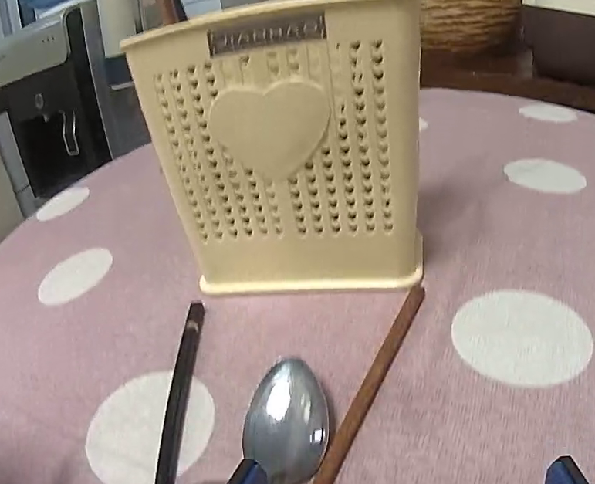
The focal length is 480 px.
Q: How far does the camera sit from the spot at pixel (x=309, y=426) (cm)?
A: about 17.3 cm
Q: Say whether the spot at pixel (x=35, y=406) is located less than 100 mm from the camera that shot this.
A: no
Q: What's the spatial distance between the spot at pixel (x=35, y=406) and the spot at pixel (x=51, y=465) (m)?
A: about 0.050 m
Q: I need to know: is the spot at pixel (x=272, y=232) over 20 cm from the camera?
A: yes
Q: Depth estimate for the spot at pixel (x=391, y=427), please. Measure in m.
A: about 0.180 m
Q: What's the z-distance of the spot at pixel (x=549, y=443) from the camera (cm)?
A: about 15.5 cm
